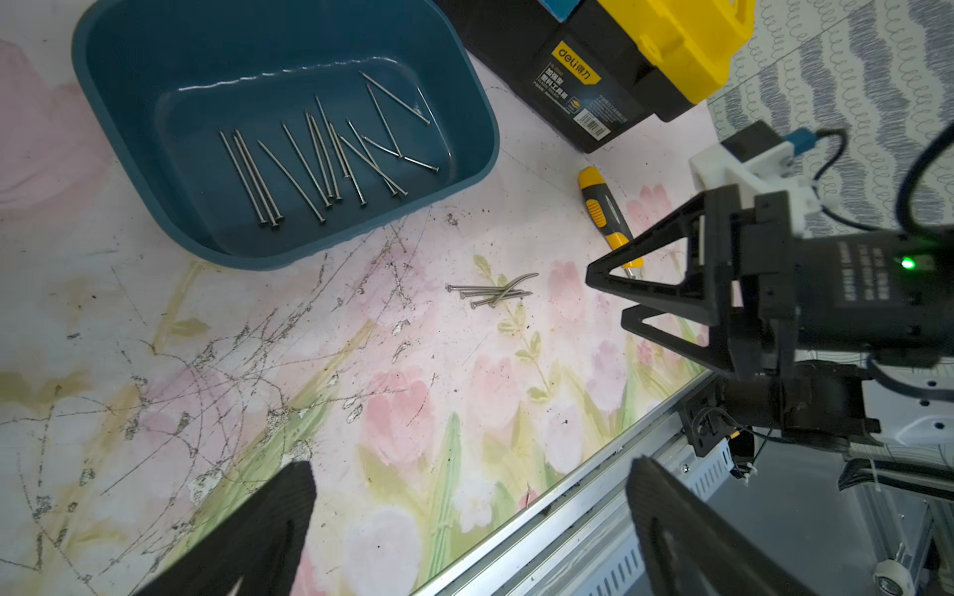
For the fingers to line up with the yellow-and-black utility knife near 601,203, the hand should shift 15.7cm right.
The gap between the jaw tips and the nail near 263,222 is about 24.0cm.
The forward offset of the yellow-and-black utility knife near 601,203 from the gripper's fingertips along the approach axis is 34.1cm.
